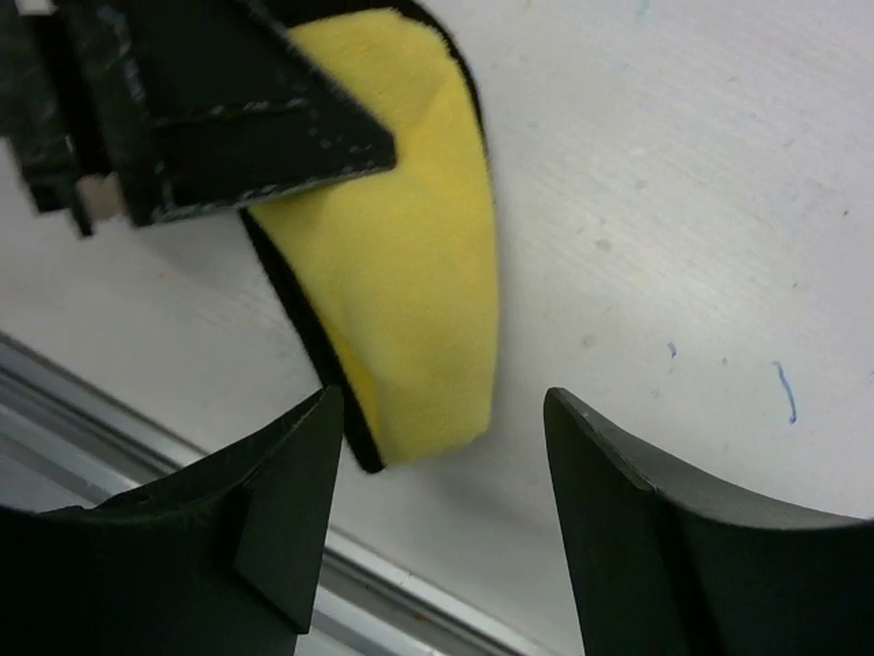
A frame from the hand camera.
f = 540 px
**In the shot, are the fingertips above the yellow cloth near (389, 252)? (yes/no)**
No

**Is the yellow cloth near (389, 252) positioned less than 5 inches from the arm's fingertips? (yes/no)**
Yes

